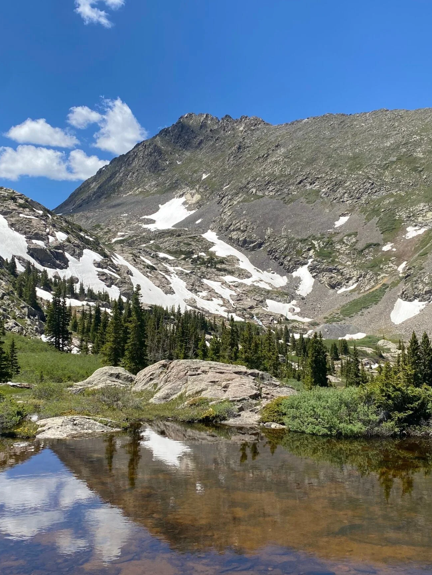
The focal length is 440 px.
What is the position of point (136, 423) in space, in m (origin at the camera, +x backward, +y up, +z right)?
(-34.33, -11.00, -6.35)

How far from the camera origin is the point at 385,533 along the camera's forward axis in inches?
490

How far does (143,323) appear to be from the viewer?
6963 centimetres

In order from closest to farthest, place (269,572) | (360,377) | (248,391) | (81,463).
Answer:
(269,572) < (81,463) < (248,391) < (360,377)

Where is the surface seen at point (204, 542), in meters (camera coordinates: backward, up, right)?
(-11.65, -7.01, -0.33)

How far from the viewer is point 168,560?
10455 millimetres

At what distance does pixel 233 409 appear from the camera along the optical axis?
3602 centimetres

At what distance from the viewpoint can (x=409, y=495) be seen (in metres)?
16.4

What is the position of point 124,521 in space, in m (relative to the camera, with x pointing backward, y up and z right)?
(-13.01, -7.19, -2.79)

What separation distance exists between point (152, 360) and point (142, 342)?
9.36 m

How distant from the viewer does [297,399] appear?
113 feet

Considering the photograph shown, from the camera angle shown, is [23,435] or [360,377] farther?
[360,377]

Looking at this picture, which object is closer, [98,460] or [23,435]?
[98,460]

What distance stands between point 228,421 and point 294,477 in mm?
17006

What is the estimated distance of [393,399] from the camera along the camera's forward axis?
30.9m

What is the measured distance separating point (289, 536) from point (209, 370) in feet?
101

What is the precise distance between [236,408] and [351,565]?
26.3 meters

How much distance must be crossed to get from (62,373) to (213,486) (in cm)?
4686

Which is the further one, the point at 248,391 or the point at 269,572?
the point at 248,391

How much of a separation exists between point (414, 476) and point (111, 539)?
1430 cm

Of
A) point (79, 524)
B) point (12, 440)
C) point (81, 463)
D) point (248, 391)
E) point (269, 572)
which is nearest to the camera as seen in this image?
point (269, 572)

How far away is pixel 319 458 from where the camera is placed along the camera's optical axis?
23306mm

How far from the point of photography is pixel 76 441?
2670cm
